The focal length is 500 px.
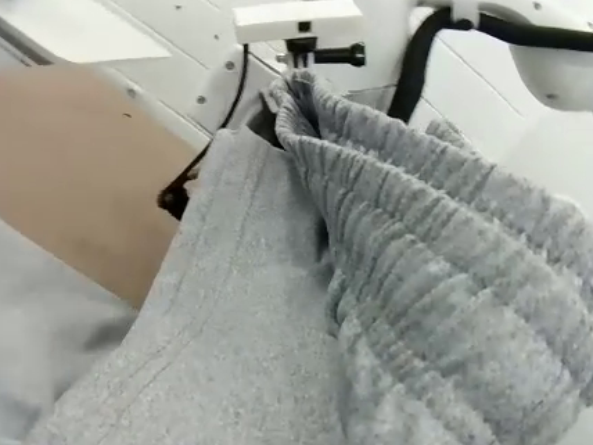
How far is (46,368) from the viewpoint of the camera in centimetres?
27.1

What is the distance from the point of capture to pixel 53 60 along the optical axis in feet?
2.29

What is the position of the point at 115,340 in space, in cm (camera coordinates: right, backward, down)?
(-12.9, -33.4, 8.3)

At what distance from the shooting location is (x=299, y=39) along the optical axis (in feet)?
1.00

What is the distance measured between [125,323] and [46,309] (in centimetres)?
6.4

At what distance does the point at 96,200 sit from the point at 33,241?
0.11m

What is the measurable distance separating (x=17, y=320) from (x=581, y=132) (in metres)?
1.89

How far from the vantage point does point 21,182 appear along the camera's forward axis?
0.39 meters

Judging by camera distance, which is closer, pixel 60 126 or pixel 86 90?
pixel 60 126

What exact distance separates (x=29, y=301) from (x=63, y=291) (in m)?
0.03

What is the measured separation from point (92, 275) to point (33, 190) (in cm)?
10.2

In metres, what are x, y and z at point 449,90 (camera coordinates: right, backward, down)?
(0.549, -1.711, -0.479)

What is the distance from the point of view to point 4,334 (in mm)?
267

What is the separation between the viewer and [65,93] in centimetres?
58.8

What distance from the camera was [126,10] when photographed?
5.104ft

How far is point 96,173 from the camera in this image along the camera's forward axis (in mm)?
491

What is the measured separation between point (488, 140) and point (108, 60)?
139.4cm

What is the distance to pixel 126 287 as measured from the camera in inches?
15.23

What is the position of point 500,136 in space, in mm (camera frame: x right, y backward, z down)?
(759, -1746, -329)
